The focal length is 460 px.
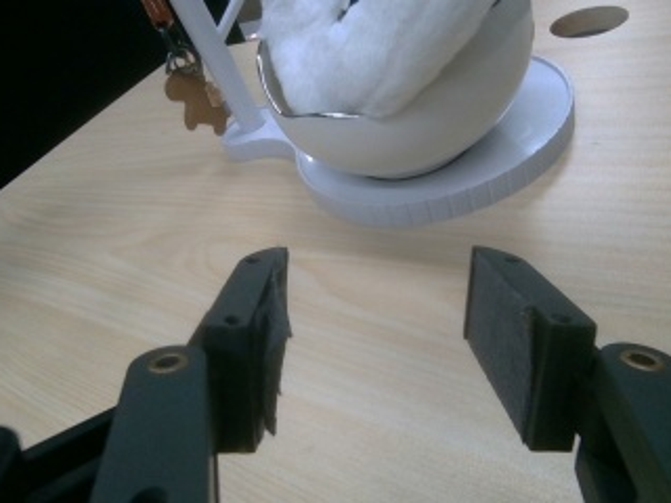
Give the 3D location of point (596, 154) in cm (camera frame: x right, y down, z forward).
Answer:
(13.1, -4.9, 22.6)

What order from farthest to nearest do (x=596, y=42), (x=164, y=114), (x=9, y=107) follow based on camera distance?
(x=9, y=107), (x=164, y=114), (x=596, y=42)

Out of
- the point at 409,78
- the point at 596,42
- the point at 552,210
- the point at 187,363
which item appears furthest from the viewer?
the point at 596,42

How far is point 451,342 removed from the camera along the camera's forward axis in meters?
0.180

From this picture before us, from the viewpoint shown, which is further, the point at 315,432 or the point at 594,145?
the point at 594,145

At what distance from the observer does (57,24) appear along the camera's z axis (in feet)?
2.241

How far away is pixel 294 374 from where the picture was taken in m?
0.196

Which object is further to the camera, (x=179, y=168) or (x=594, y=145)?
(x=179, y=168)

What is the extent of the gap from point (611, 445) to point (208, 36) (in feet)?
1.075

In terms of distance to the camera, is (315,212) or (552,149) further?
(315,212)

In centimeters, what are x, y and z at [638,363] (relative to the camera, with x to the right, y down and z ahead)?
(4.5, 1.7, 6.7)

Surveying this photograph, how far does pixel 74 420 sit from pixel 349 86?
205mm

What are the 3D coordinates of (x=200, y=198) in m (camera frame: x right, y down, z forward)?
(-0.100, -0.040, 0.338)

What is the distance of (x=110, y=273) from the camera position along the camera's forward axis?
0.307 meters

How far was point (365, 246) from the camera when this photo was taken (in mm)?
238

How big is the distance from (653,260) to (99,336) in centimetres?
27.8

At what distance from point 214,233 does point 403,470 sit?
0.197 meters

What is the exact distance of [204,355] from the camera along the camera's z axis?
68mm

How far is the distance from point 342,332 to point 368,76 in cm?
10.7

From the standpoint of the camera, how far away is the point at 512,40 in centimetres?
18.7

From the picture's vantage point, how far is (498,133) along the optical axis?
0.244 meters

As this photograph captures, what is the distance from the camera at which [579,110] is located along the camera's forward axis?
25.6cm

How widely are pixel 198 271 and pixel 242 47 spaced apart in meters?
0.409
